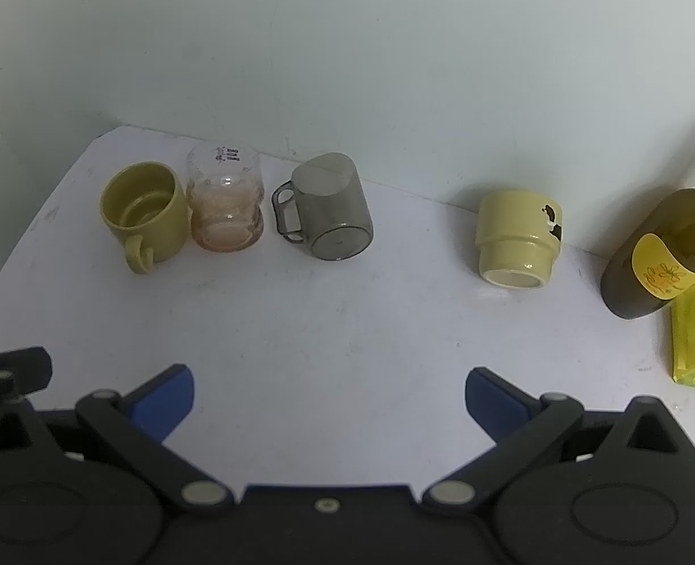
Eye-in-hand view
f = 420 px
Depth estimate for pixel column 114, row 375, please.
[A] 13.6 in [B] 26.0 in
[A]
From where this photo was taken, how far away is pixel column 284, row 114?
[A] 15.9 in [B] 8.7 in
[A]
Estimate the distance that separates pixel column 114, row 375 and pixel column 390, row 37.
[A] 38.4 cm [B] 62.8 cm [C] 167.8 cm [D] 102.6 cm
[A]
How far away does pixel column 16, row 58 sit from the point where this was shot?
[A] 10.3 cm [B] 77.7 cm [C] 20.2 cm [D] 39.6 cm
[D]
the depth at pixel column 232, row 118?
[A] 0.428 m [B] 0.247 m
[A]
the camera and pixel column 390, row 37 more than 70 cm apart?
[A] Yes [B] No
[B]
